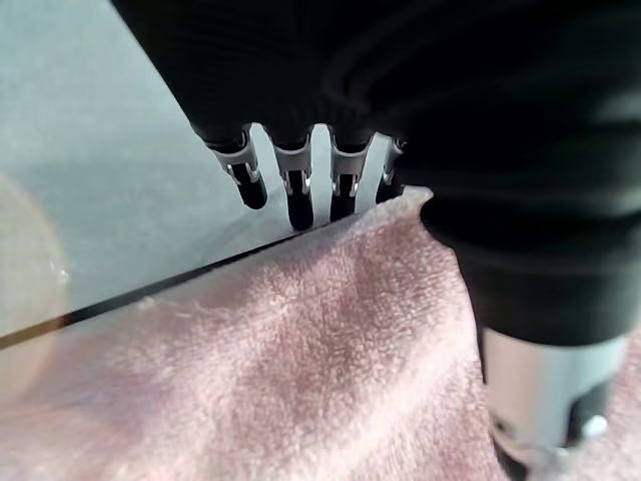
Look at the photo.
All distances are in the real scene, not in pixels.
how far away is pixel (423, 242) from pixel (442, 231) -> 93 mm
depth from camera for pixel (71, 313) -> 154 mm
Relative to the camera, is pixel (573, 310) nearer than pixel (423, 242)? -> yes
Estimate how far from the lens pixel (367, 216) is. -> 154 mm
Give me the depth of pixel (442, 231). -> 62 mm
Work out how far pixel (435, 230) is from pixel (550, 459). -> 54 mm
